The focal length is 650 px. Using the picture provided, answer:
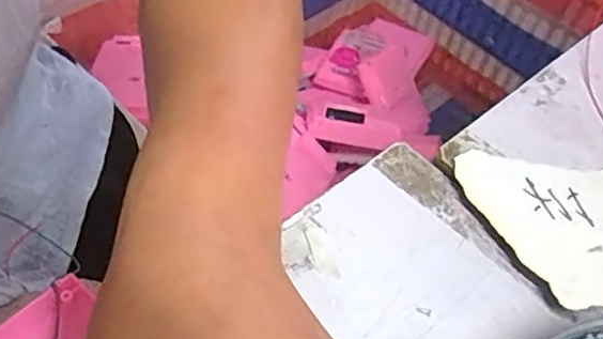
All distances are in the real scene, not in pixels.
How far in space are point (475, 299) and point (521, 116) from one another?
12.5 centimetres

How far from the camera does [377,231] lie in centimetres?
32.9

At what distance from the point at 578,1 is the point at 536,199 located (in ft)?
2.888

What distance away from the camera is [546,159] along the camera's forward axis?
36.1 cm

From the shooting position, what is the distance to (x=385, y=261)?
1.046 feet

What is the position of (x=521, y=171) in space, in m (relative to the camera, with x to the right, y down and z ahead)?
(0.116, 0.002, 0.353)

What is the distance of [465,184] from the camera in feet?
1.130

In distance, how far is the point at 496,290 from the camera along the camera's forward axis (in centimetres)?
31.5

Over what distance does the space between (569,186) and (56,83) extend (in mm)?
299

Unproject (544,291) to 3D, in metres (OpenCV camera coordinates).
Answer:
(0.114, 0.058, 0.310)

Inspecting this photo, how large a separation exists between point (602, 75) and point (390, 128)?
1.726ft

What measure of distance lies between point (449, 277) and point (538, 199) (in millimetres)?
68

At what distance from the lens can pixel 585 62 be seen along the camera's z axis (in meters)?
0.415

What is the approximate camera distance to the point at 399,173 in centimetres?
35.2

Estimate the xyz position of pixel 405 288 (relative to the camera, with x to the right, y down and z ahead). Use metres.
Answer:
(0.049, 0.057, 0.309)

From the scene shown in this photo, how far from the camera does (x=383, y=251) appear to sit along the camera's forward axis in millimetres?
322

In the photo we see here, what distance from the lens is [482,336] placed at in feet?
0.972
